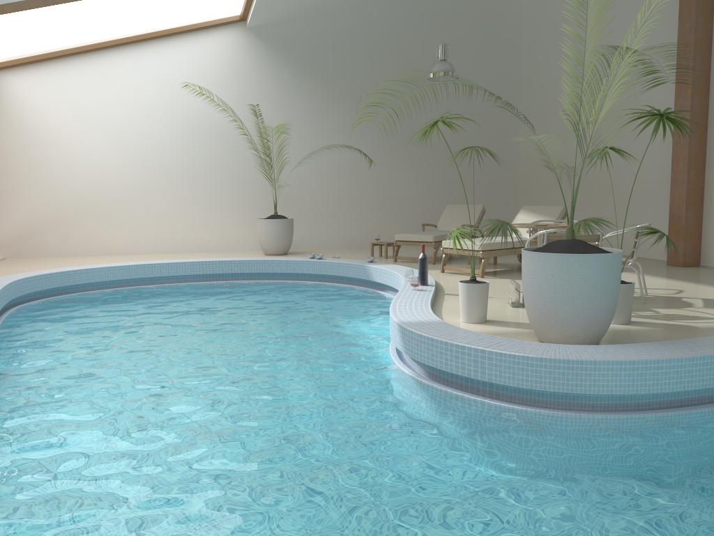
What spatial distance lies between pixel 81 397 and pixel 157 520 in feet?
6.08

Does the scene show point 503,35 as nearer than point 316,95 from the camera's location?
No

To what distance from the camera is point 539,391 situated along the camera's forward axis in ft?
12.3

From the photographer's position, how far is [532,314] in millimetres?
4232

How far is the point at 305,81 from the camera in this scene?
1185 centimetres

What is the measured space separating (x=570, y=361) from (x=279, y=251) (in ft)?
25.7

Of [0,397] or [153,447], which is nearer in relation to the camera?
[153,447]

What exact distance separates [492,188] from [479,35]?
123 inches

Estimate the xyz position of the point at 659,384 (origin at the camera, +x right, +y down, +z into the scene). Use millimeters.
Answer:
(1759, 674, 3591)

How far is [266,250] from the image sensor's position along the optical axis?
35.8ft

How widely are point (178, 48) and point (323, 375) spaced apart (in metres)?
8.76

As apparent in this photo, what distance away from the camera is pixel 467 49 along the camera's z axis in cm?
1262

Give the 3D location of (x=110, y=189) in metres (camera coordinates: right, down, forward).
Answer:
(-4.44, -1.41, 11.14)

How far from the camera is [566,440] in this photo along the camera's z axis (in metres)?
3.25

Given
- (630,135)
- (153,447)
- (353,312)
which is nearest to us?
(153,447)

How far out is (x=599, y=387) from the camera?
357cm

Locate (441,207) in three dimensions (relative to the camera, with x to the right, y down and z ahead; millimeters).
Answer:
(1746, -1254, 12852)

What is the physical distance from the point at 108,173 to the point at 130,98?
4.61 ft

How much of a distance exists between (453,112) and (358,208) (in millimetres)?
2804

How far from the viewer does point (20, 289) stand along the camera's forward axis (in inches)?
294

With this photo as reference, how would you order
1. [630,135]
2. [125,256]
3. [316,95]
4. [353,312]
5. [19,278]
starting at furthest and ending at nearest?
[316,95], [125,256], [630,135], [19,278], [353,312]

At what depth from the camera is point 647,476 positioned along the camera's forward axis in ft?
9.27

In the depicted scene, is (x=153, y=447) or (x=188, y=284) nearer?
(x=153, y=447)
